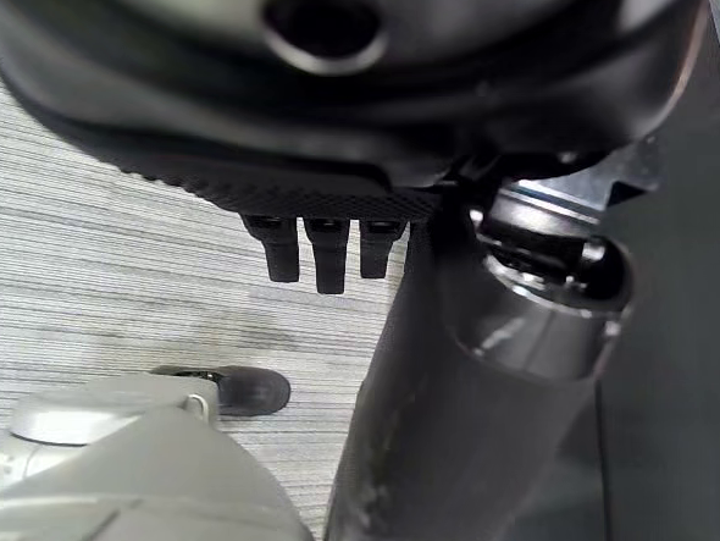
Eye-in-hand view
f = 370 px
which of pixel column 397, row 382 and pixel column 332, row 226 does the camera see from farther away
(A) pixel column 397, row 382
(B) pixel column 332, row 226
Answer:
B
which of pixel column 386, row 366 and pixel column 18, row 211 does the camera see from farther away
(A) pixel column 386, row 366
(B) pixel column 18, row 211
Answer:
B
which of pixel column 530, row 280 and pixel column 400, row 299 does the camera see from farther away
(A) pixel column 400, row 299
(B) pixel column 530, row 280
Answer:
A
